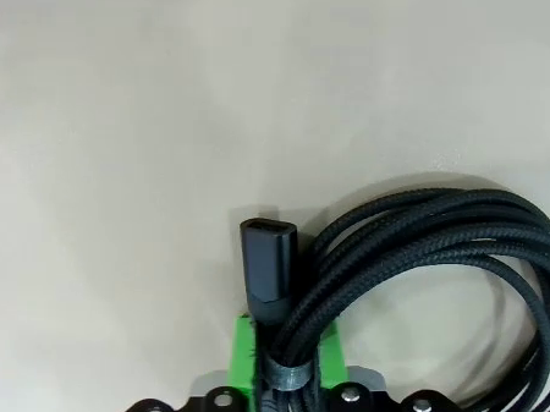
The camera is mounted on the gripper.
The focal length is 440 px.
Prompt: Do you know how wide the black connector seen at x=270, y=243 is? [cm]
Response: 1.5 cm

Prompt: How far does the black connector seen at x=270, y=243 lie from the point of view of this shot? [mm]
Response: 125 mm

